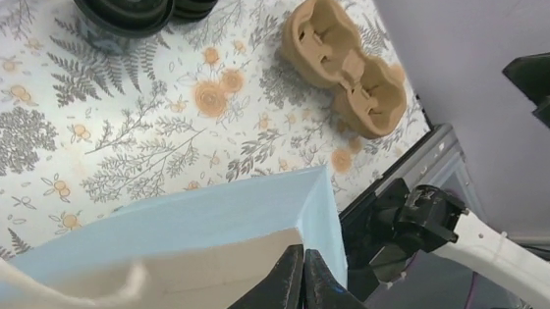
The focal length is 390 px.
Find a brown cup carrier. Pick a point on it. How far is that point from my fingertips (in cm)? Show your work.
Where the fingertips would meet: at (303, 257), depth ≈ 14.9 cm
Brown cup carrier: at (321, 42), depth ≈ 55.0 cm
Ahead = object depth − fingertip depth = 55.0 − 14.9 = 40.1 cm
Right of the fingertips ≈ 2.3 cm
Down from the fingertips ≈ -25.9 cm
Distance = √(ahead² + right² + down²) = √(40.1² + 2.3² + (-25.9)²) = 47.8 cm
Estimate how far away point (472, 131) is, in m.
0.746
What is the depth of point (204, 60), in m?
0.478
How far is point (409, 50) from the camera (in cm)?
71.8
